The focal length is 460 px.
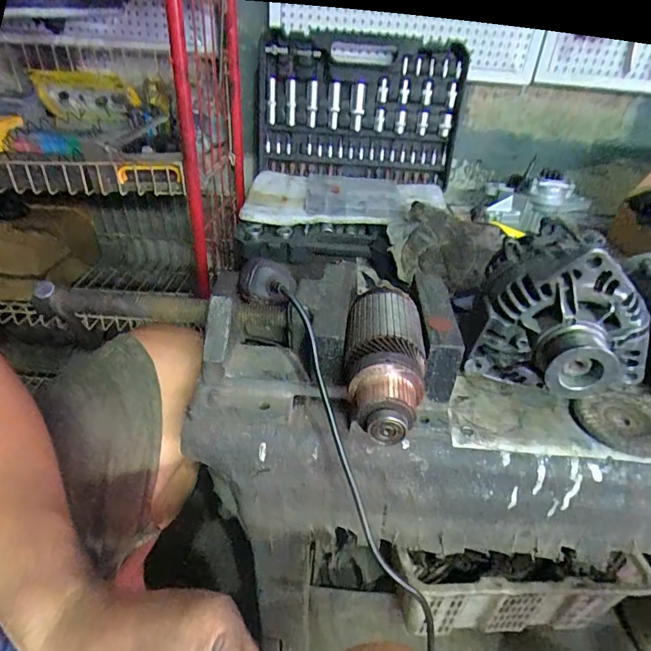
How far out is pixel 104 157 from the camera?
68.5 cm

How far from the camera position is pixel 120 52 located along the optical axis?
0.847 m

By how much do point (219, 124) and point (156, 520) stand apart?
2.192 ft

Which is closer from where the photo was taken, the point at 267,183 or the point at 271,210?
the point at 271,210

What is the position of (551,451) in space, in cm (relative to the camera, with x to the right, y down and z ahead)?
(22.0, 12.3, 45.0)

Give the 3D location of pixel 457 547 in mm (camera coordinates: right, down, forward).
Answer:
(142, 239, 498)

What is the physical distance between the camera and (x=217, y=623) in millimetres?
260

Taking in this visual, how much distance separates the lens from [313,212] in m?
0.733

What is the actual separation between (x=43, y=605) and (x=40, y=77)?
2.813 feet

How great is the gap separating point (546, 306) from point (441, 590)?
0.410 meters

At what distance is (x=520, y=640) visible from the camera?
2.699ft

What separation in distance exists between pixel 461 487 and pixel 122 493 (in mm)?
336

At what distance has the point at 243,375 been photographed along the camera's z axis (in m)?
0.456

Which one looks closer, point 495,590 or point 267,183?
point 495,590

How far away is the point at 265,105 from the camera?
86.6cm

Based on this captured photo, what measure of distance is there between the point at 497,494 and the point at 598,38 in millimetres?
758

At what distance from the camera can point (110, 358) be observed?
492 millimetres

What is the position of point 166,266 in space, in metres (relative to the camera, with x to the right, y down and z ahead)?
(-0.373, -0.138, 1.085)

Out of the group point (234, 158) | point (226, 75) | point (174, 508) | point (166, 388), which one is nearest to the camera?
point (166, 388)

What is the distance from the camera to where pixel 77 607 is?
0.839 feet

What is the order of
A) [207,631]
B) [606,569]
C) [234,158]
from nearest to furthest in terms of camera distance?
1. [207,631]
2. [606,569]
3. [234,158]

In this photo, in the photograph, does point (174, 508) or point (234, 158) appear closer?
point (174, 508)

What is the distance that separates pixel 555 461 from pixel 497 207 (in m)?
0.561
